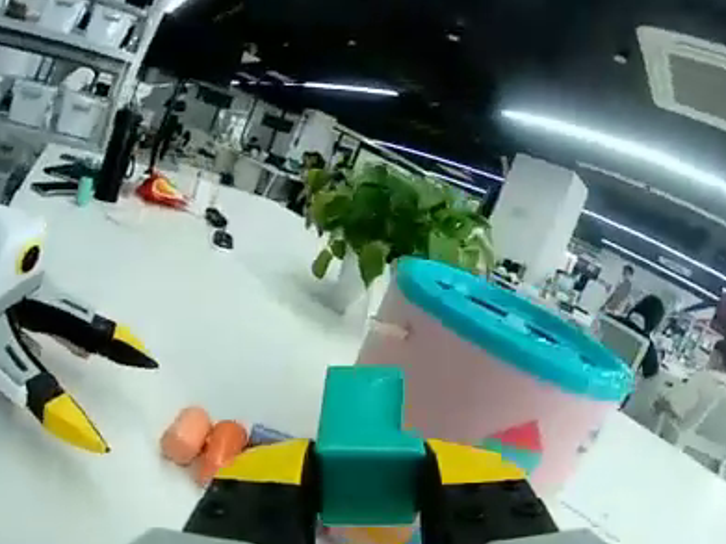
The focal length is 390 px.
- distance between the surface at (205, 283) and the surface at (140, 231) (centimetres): 30.7
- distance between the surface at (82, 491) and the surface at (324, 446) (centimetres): 20.7
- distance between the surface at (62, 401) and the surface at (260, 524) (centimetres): 20.6
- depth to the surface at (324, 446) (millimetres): 98
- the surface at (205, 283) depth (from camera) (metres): 0.614
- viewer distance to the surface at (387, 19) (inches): 122.2
